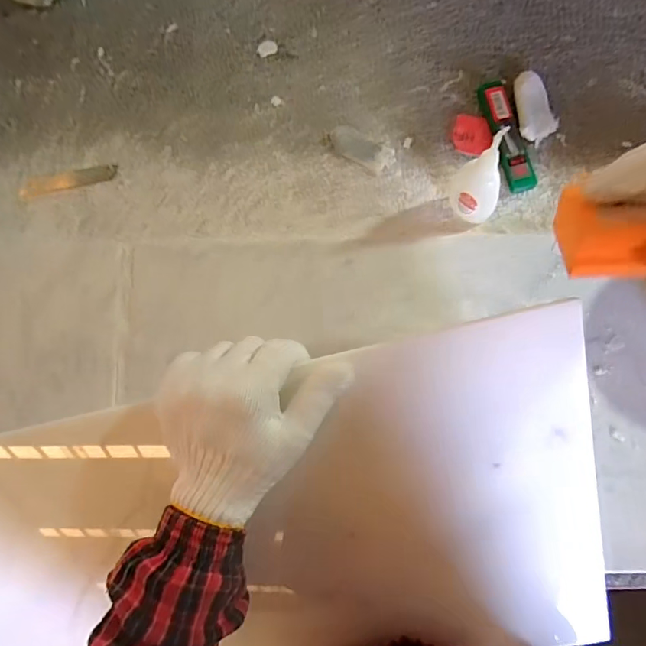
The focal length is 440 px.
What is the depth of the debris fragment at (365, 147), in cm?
43.9
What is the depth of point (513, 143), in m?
0.427
